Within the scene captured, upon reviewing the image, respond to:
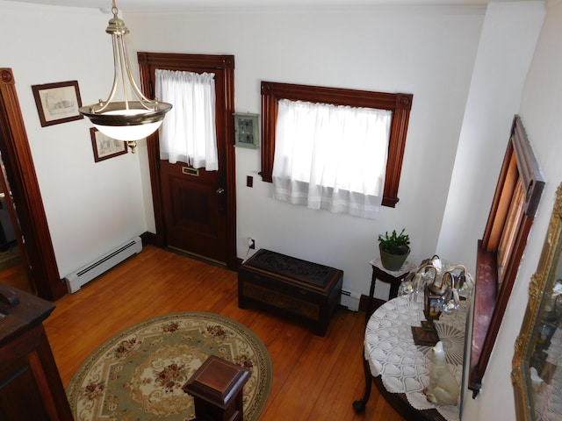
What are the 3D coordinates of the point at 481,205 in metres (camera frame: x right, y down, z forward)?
(1.39, -0.03, 2.73)

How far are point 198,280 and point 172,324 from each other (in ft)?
2.31

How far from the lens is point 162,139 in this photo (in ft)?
13.3

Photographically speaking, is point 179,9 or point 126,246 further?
point 126,246

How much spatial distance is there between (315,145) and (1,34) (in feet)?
8.23

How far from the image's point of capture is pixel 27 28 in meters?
3.07

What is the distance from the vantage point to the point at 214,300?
3822mm

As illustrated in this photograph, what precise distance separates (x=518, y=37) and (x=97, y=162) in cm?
361

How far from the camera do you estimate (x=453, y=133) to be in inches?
111

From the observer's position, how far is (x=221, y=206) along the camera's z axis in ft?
13.4

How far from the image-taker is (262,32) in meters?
3.23

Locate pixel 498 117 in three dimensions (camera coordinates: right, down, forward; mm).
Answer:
(1380, -594, 2506)

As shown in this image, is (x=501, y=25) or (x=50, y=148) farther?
(x=50, y=148)

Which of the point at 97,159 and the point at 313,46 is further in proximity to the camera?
the point at 97,159

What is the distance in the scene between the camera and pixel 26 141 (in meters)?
3.23

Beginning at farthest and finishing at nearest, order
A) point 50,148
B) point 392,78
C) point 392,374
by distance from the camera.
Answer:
point 50,148, point 392,78, point 392,374

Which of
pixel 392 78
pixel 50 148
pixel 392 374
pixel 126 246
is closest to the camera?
pixel 392 374

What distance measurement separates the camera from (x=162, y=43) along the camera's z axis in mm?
3693

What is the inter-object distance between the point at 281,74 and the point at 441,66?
1.24 metres

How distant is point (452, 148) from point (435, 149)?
116 millimetres

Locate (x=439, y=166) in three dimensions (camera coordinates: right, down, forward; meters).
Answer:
(1.18, -0.33, 2.95)

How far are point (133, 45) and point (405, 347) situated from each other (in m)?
3.60

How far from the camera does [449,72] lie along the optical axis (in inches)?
106
